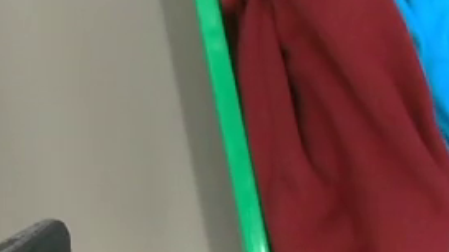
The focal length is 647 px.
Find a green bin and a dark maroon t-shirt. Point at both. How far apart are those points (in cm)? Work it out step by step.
Green bin: at (242, 172), depth: about 32.6 cm
Dark maroon t-shirt: at (324, 106), depth: about 31.0 cm
Difference in the image plane: about 5.2 cm
Depth difference = 32.6 - 31.0 = 1.6 cm
Straight-line distance = sqrt(difference in the image plane^2 + depth difference^2) = sqrt(5.2^2 + 1.6^2) = 5.4 cm
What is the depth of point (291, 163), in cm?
31.8
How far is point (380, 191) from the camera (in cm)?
30.1
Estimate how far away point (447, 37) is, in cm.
32.9
